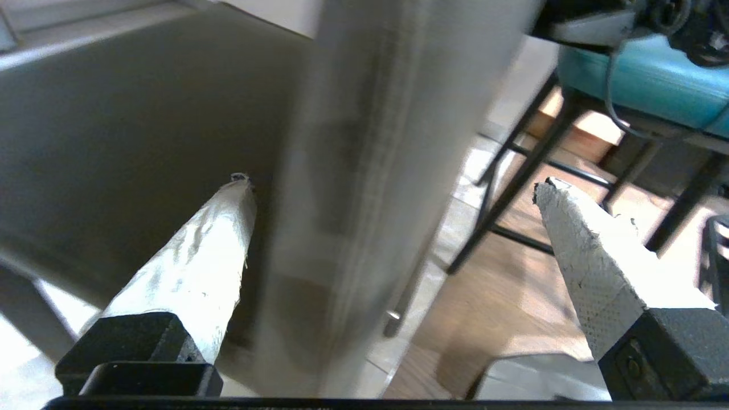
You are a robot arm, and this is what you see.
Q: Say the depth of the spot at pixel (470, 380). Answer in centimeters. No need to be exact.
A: Roughly 78 cm.
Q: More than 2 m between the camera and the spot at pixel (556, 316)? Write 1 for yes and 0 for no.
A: 0
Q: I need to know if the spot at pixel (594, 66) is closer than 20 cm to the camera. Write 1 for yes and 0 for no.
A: 0
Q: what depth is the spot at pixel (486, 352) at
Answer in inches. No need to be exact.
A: Roughly 33 in.
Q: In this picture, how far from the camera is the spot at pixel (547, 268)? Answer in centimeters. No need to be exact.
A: Roughly 106 cm.
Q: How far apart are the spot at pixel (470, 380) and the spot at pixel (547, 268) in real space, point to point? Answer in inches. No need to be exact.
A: Roughly 18 in.
